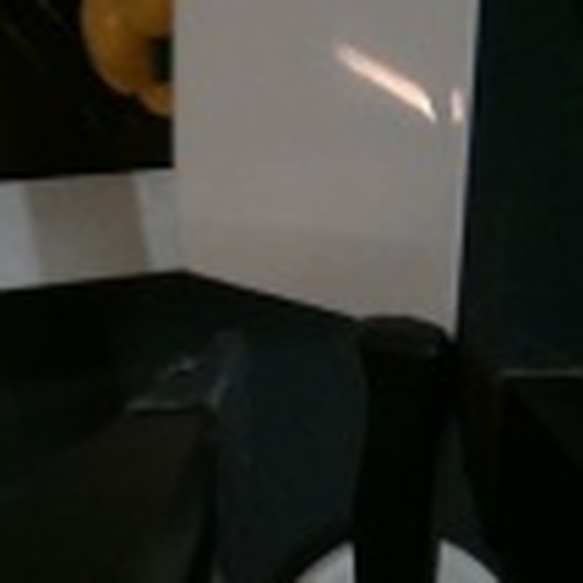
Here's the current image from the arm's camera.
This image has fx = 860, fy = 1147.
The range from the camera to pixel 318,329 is 27.7 cm.
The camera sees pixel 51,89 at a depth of 24.1 cm.
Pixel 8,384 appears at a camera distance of 24.5 cm.
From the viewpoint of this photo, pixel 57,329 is 25.1 cm away.
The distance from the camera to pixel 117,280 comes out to 25.8 cm.
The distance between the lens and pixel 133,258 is 24.3 cm.
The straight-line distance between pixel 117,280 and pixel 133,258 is 1.7 cm.
